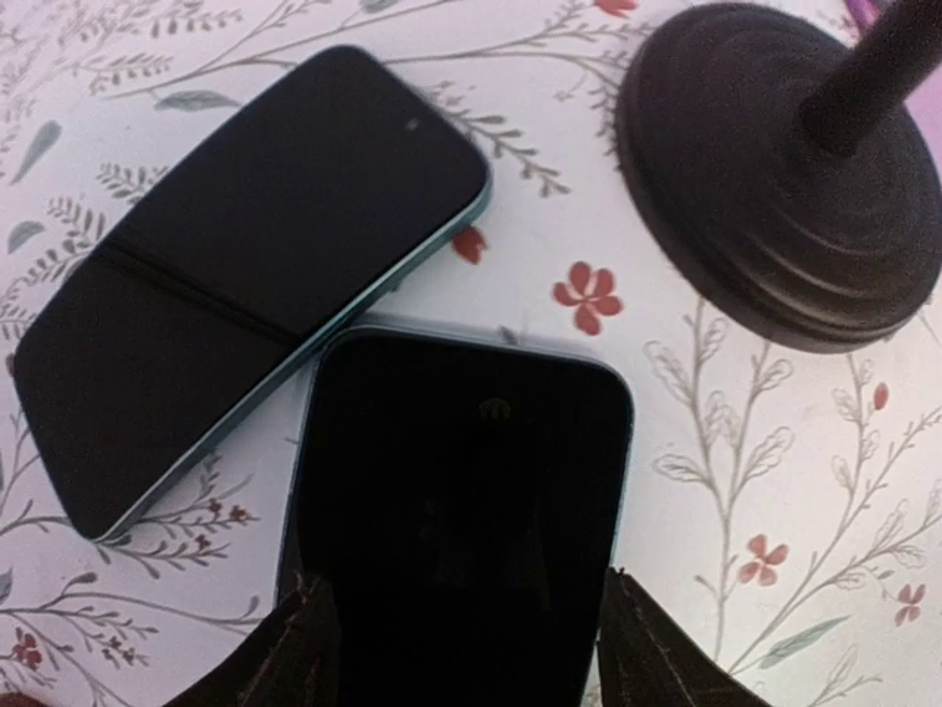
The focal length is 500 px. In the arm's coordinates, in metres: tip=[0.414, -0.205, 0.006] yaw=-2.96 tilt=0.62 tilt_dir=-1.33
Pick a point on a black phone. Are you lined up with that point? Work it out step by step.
Black phone: pixel (459, 477)
Spot straight below the gripper: (468, 598)
Offset right in the image ≈ -0.001 m
Offset up in the image ≈ 0.026 m
Image right, in the arm's axes = (cos(yaw), sin(yaw)) = (cos(-2.96), sin(-2.96)) = (-0.984, -0.181)
Image up, in the arm's axes = (-sin(yaw), cos(yaw)) = (0.181, -0.984)
Move = offset right × image right + offset up × image up = -0.001 × (-0.984, -0.181) + 0.026 × (0.181, -0.984) = (0.006, -0.025) m
Goal = tip + move = (0.414, -0.205) + (0.006, -0.025) = (0.420, -0.230) m
Distance to move = √(0.006² + (-0.025)²) = 0.026 m
Lined up (within 0.02 m)? 0.026 ≥ 0.02, so no
